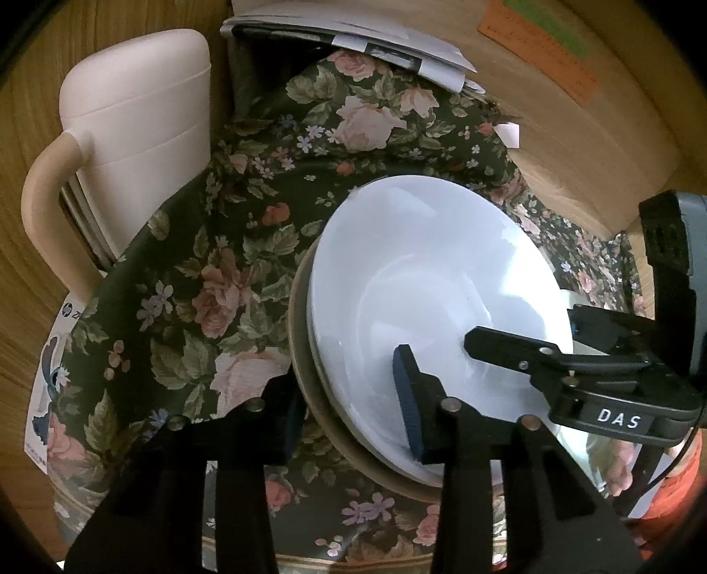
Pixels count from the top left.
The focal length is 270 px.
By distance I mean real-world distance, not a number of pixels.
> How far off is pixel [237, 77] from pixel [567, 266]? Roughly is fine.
Approximately 18 in.
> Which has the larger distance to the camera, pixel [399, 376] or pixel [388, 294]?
Pixel [388, 294].
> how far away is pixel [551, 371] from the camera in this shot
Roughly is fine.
It's roughly 4 in from the lens.
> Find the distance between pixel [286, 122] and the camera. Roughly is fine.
Somewhere near 8 in.
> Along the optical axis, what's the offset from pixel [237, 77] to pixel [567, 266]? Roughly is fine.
About 4 in further away.
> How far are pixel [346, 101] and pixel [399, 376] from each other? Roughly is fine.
Roughly 8 in.
